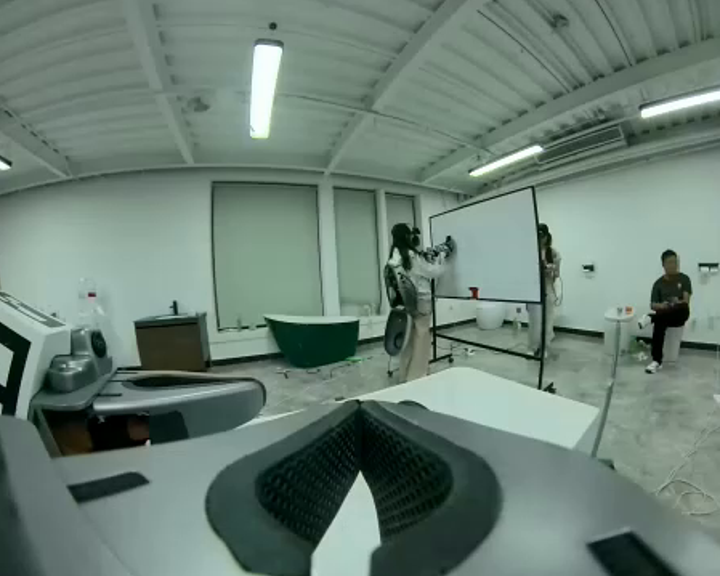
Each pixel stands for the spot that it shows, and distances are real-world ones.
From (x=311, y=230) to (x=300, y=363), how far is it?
231.3cm

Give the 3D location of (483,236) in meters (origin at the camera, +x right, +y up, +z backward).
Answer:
(1.284, 0.525, -2.345)

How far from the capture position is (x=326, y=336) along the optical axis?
3496 millimetres

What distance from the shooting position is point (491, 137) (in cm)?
316.0

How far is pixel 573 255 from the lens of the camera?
142.84 inches

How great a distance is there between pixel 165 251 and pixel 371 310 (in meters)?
3.785

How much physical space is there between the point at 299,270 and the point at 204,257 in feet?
5.261

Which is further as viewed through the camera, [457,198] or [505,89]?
[457,198]

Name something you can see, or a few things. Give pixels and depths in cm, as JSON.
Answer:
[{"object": "whiteboard", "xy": [485, 254], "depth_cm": 234.9}, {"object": "green tub", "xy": [310, 339], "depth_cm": 342.2}]

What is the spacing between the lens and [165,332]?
2779 mm

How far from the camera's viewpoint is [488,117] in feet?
9.255

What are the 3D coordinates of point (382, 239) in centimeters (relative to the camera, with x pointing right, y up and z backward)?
(45.0, 95.9, -478.1)

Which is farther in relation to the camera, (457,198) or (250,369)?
(457,198)

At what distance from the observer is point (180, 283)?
10.975 ft

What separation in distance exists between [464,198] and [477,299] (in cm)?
421.2

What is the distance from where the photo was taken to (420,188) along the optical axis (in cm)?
513.7

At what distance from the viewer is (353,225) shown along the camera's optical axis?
4.627 metres

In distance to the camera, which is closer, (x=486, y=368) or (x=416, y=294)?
(x=416, y=294)
